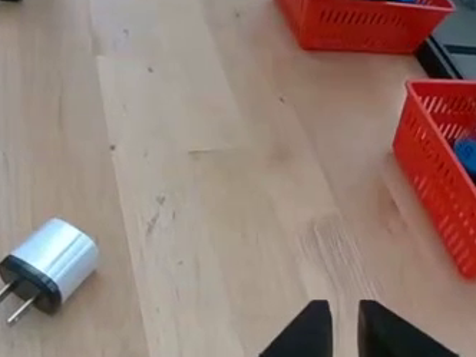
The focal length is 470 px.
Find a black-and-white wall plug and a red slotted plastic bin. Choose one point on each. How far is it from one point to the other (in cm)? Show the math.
Black-and-white wall plug: at (45, 270), depth ≈ 21.0 cm
Red slotted plastic bin: at (339, 22), depth ≈ 39.4 cm
Gap across the image ≈ 25.0 cm
Depth gap = 39.4 - 21.0 = 18.4 cm
Distance = sqrt(gap across the image^2 + depth gap^2) = sqrt(25.0^2 + 18.4^2) = 31.0 cm
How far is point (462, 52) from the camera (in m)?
2.144
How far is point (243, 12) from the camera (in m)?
0.420
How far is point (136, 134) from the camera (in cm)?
30.5
